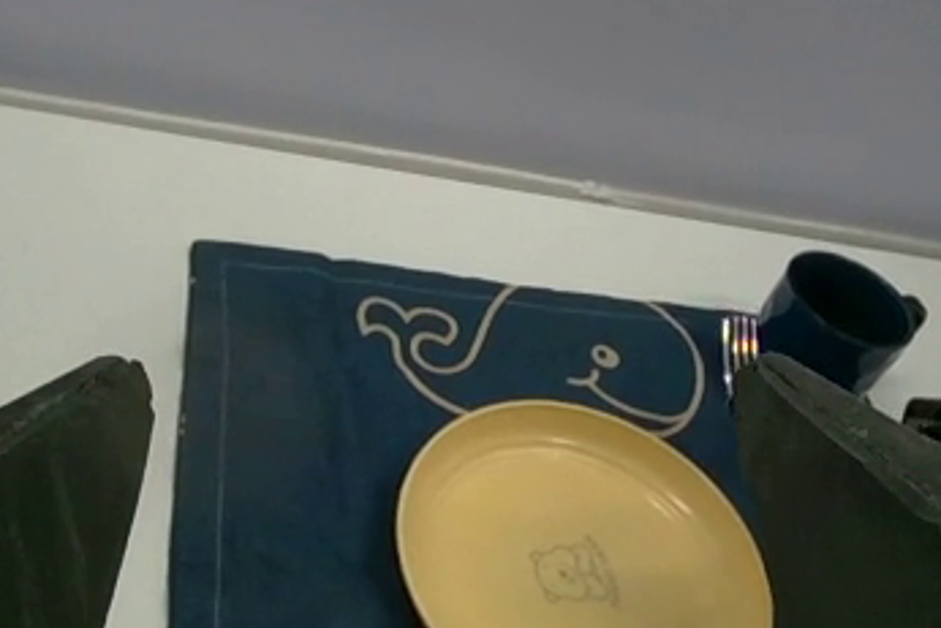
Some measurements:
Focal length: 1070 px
Operator: How far across, left or right, is the plate at pixel 580,569 from the jaws? Report lengths in mm. Answer in JSON. Count right as positive.
Robot: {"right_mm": 56}
Operator: Is the gripper going to be short of the plate at pixel 580,569 even after moving 330 mm in the direction it points? Answer in JSON.
Robot: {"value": false}
